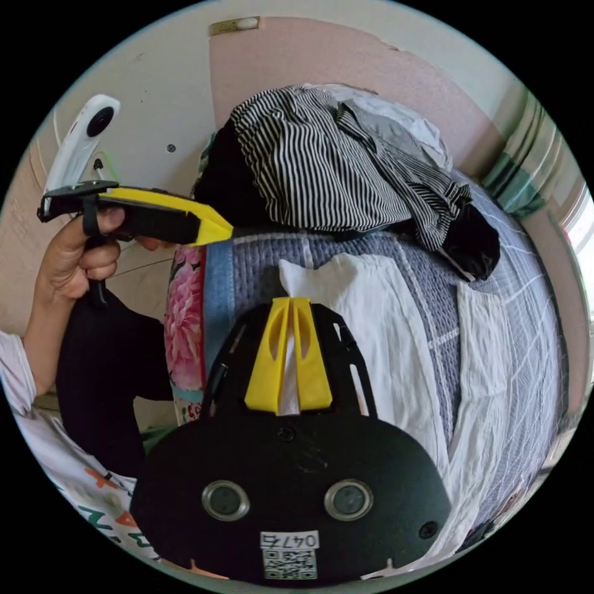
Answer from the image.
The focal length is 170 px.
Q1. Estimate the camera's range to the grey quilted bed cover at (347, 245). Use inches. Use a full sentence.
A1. The grey quilted bed cover at (347, 245) appears at a camera distance of 8.9 inches.

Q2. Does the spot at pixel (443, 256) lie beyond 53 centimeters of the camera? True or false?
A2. false

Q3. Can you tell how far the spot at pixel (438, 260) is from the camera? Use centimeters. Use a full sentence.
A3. The estimated depth of the spot at pixel (438, 260) from the camera is 25.1 centimeters.

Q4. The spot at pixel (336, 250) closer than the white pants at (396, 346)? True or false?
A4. false

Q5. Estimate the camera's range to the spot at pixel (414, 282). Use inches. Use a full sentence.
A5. In this image, the depth of the spot at pixel (414, 282) is roughly 8.7 inches.

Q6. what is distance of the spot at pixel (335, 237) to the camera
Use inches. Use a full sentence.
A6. The camera is separated from the spot at pixel (335, 237) by 8.9 inches.

